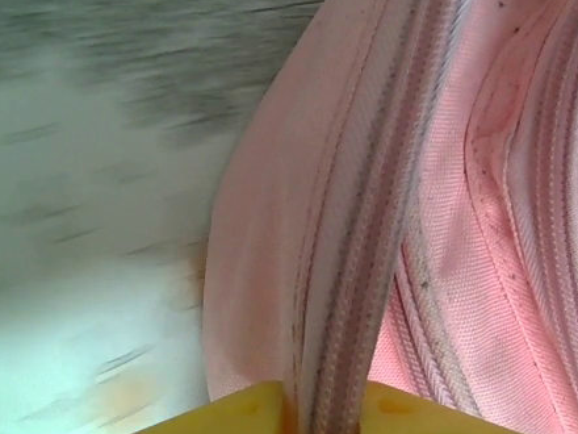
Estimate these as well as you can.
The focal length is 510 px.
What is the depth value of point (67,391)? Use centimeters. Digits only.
11.2
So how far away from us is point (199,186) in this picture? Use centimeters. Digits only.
12.0
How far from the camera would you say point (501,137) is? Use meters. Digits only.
0.149
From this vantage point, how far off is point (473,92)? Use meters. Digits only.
0.151
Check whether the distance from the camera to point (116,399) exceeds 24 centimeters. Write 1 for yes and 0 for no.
0
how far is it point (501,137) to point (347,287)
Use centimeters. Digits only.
9.9
